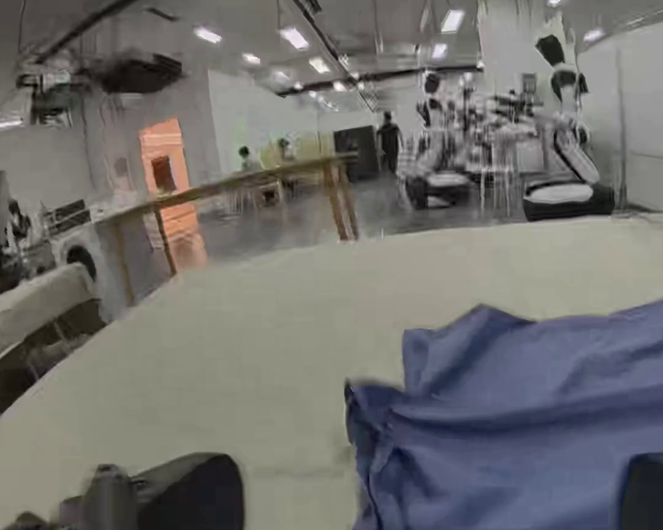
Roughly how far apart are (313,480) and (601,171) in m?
4.06

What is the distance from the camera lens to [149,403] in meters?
0.46

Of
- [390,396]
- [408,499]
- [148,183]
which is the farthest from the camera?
[148,183]

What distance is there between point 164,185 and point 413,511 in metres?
8.26

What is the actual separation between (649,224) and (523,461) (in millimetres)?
969

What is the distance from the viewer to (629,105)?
218.1 cm

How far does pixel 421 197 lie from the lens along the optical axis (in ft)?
12.12

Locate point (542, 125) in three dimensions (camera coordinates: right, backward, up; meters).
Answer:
(1.490, -2.126, 1.089)

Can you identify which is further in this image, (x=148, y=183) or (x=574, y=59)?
(x=148, y=183)

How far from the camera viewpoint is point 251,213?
6.80m

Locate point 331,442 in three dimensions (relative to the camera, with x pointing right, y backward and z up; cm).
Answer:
(-0.8, -31.9, -17.4)

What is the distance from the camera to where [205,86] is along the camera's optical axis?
6.33m

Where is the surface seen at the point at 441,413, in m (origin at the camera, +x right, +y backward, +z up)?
(0.096, -0.289, -0.137)

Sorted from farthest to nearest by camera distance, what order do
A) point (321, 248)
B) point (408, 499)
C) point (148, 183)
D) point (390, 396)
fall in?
1. point (148, 183)
2. point (321, 248)
3. point (390, 396)
4. point (408, 499)

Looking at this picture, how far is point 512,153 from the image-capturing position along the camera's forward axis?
11.364 ft

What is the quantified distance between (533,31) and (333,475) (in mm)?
6609

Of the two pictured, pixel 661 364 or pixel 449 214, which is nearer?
pixel 661 364

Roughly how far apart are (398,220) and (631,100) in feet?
8.79

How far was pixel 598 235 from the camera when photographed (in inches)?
28.74

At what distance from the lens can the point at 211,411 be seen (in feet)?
1.36

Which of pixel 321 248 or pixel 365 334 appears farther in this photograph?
pixel 321 248

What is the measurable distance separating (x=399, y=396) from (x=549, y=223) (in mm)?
878

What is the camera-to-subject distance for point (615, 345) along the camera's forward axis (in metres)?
0.30
